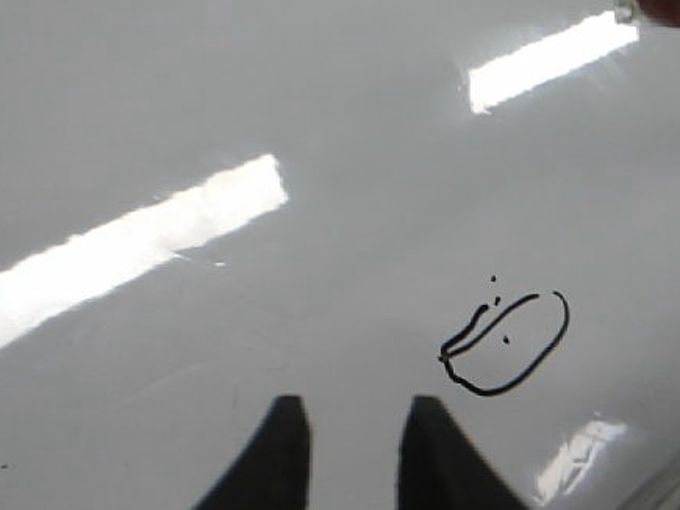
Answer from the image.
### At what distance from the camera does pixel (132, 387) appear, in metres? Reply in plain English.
Pixel (132, 387) is at a depth of 0.295 metres.

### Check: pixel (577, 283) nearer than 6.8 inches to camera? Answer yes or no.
No

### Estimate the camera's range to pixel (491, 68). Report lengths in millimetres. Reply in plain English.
Along the camera's viewing axis, pixel (491, 68) is 454 millimetres out.

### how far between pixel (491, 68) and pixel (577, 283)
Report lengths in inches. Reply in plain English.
The Euclidean distance from pixel (491, 68) to pixel (577, 283) measures 5.6 inches.

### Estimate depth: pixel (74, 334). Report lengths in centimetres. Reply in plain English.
From the viewpoint of this photo, pixel (74, 334) is 29.6 centimetres away.

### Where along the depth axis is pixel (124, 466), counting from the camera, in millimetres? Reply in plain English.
In camera coordinates, pixel (124, 466) has a depth of 282 millimetres.

